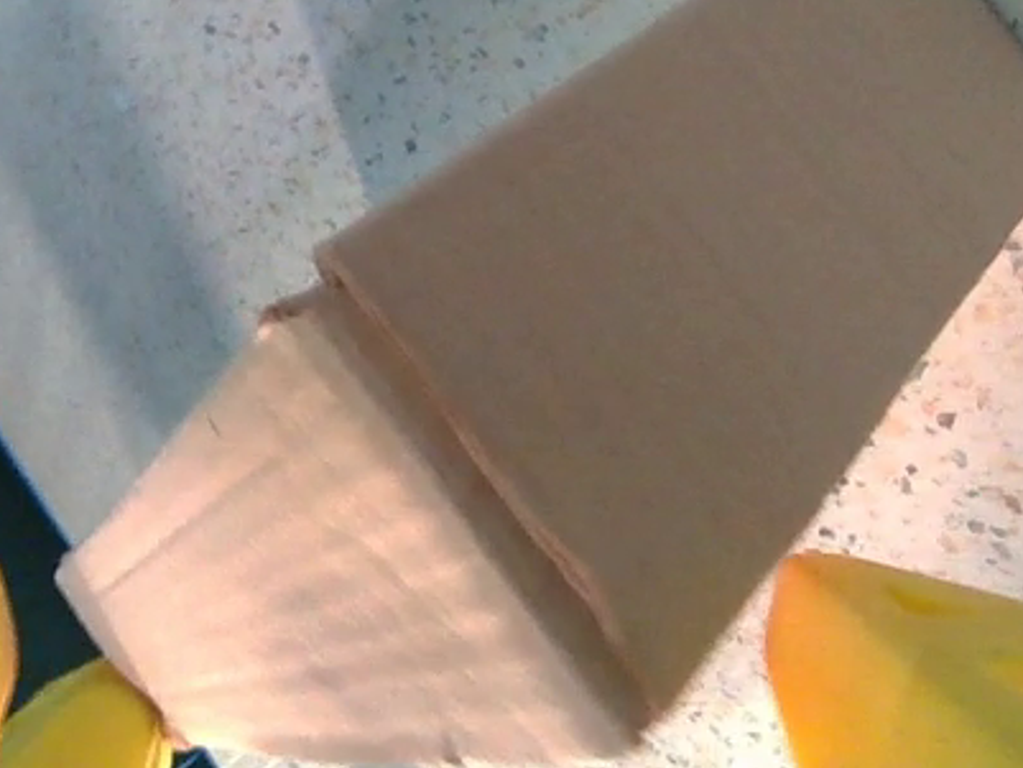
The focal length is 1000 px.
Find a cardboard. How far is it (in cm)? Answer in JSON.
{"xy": [498, 473], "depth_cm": 7.4}
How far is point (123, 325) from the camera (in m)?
0.414
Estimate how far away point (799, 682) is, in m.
0.088
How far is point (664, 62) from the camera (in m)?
0.097
